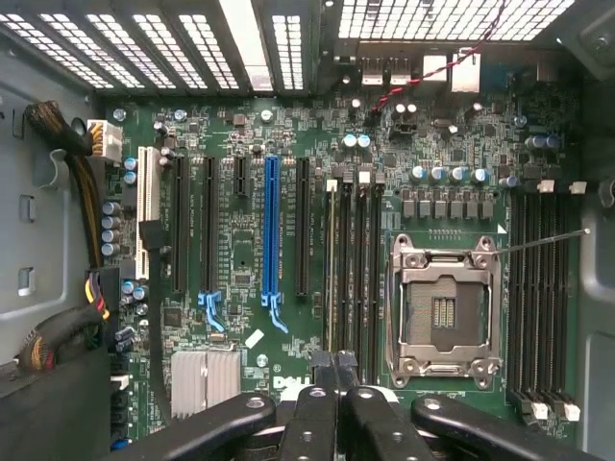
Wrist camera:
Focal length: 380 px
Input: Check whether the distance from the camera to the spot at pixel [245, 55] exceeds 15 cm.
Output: Yes.
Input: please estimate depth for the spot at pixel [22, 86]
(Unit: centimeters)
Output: Around 19.3 cm.
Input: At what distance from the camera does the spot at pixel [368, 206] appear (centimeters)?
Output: It's about 25.3 cm away.
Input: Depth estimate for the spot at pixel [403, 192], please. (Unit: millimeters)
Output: 253 mm, roughly.
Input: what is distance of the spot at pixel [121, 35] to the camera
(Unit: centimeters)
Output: Its depth is about 17.7 cm.
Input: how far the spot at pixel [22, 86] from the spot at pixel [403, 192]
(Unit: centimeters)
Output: Close to 22.5 cm.
